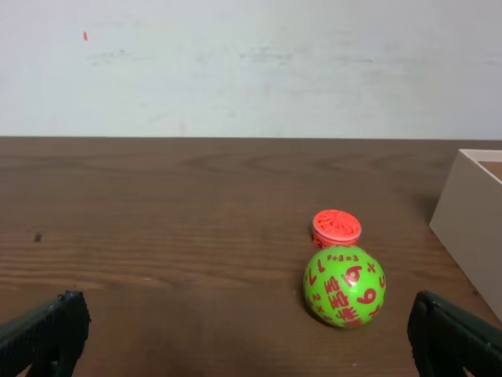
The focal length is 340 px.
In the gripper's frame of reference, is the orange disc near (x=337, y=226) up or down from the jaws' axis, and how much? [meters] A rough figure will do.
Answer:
0.12m down
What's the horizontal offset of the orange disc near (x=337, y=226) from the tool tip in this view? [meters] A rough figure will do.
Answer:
0.10m right
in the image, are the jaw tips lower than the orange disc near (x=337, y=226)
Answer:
Yes
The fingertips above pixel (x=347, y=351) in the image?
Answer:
Yes
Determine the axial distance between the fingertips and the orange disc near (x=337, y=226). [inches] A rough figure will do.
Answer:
Approximately 9in
